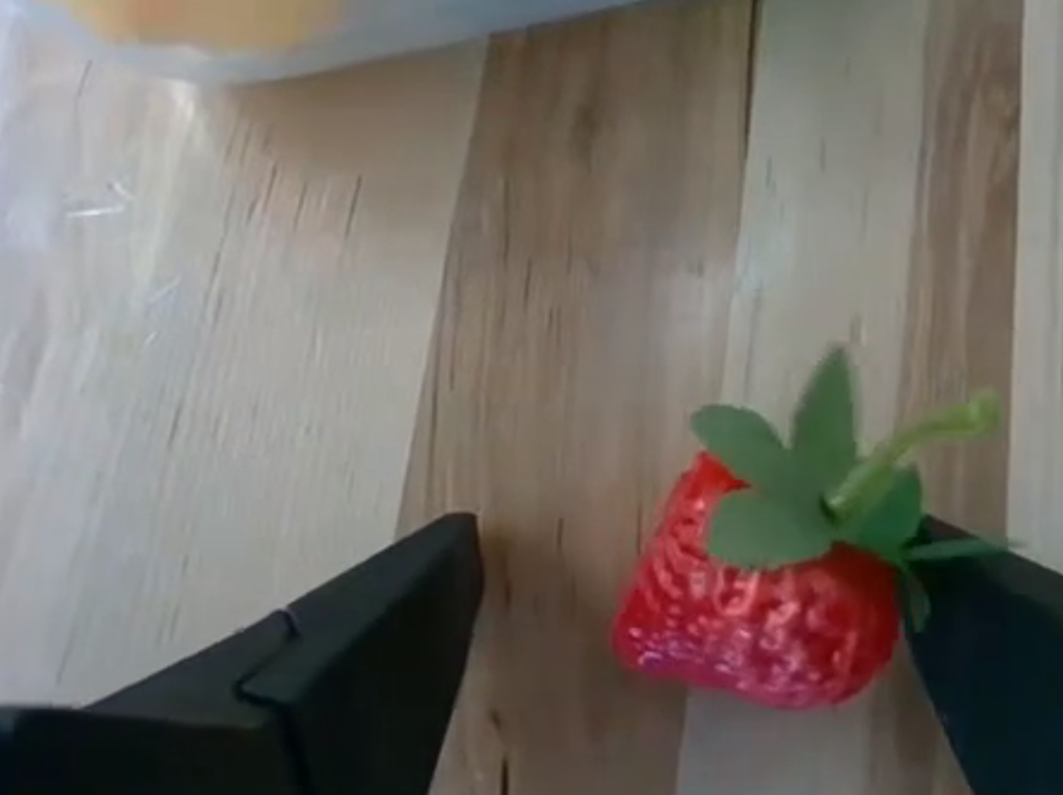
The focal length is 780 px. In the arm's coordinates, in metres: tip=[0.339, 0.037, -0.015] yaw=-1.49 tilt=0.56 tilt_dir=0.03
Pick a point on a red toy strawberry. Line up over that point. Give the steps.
Red toy strawberry: pixel (760, 614)
Where the gripper would land: (703, 555)
Offset right in the picture ≈ 0.004 m
Offset up in the picture ≈ -0.007 m
Picture right, in the arm's axes = (cos(yaw), sin(yaw)) = (cos(-1.49), sin(-1.49)) = (0.081, -0.997)
Picture up, in the arm's axes = (-sin(yaw), cos(yaw)) = (0.997, 0.081)
Move = offset right × picture right + offset up × picture up = 0.004 × (0.081, -0.997) + (-0.007) × (0.997, 0.081) = (-0.007, -0.005) m
New position = tip + move = (0.339, 0.037) + (-0.007, -0.005) = (0.332, 0.032) m
Distance to move = √((-0.007)² + (-0.005)²) = 0.009 m
Lined up to begin with (within 0.02 m)? 0.009 < 0.02, so yes
